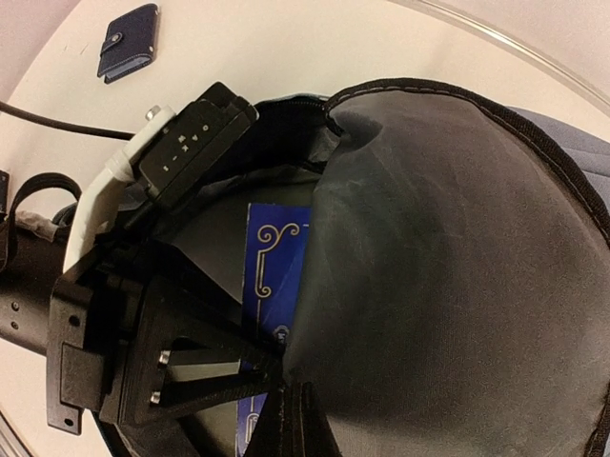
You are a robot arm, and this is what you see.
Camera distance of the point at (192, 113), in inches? 4.4in
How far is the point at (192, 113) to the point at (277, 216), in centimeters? 6.8cm
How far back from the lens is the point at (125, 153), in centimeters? 11.0cm
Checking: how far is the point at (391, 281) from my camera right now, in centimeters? 13.3cm
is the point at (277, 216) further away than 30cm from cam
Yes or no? no
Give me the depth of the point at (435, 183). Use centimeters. 13.7cm
